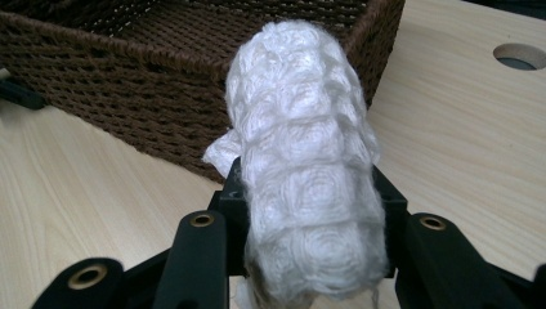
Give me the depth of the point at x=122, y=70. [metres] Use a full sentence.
The range from the camera to the point at x=122, y=70 is 0.176 m.

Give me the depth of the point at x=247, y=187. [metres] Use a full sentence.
The range from the camera to the point at x=247, y=187 is 0.076 m.

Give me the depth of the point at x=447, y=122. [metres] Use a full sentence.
The range from the camera to the point at x=447, y=122 is 0.252 m.

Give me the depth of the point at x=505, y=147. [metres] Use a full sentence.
The range from the camera to the point at x=505, y=147 is 0.230 m.

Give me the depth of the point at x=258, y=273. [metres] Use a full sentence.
The range from the camera to the point at x=258, y=273 is 0.069 m.

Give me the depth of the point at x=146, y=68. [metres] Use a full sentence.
The range from the camera to the point at x=146, y=68 is 0.161 m.

